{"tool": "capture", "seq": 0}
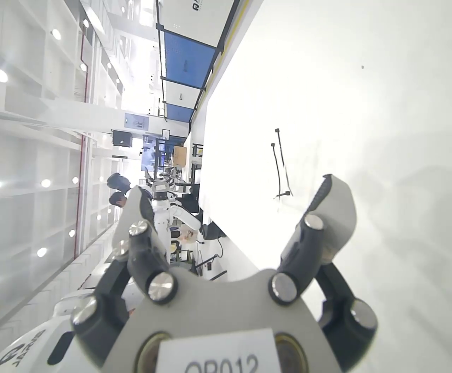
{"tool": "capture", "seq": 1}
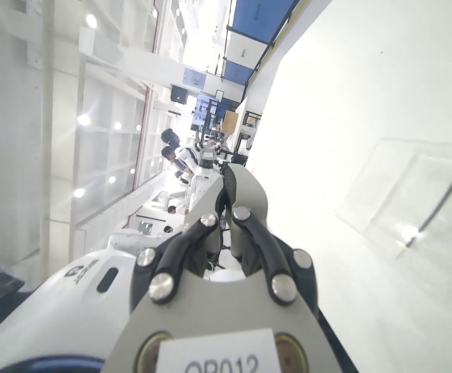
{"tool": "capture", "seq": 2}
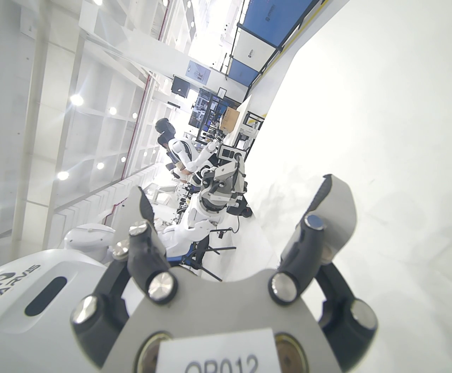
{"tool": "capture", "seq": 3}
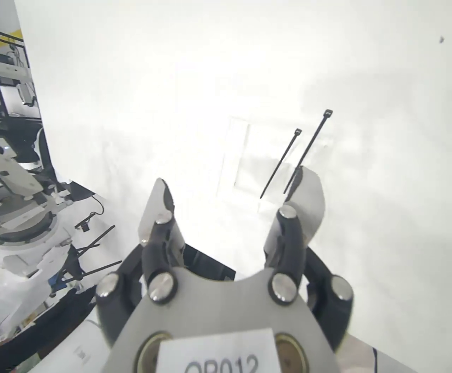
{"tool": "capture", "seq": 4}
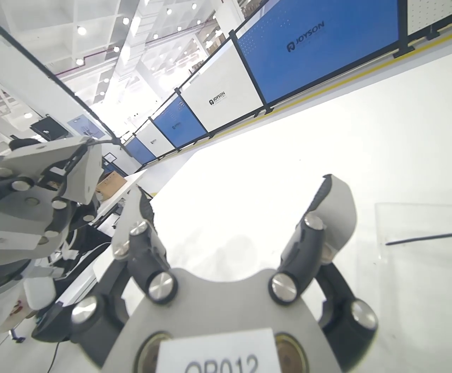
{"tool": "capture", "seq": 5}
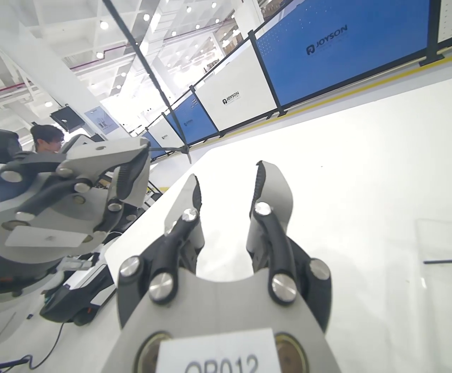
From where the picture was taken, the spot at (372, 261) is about 0.16 m away.
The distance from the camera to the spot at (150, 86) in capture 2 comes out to 4.83 m.
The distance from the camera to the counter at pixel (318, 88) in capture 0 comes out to 0.21 m.
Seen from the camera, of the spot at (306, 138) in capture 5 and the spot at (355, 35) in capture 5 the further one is the spot at (355, 35) in capture 5.
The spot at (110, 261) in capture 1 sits 0.39 m from the camera.
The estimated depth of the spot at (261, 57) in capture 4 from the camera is 1.98 m.
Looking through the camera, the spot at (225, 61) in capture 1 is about 4.07 m away.
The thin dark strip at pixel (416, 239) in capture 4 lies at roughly 0.14 m from the camera.
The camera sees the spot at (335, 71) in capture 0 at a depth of 0.19 m.
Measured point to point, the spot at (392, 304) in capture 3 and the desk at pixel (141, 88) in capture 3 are 0.43 m apart.
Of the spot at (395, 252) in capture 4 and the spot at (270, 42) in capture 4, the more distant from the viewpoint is the spot at (270, 42) in capture 4.
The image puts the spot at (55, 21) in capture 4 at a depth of 3.25 m.
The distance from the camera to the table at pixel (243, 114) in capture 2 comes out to 1.73 m.
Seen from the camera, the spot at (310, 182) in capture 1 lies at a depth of 0.31 m.
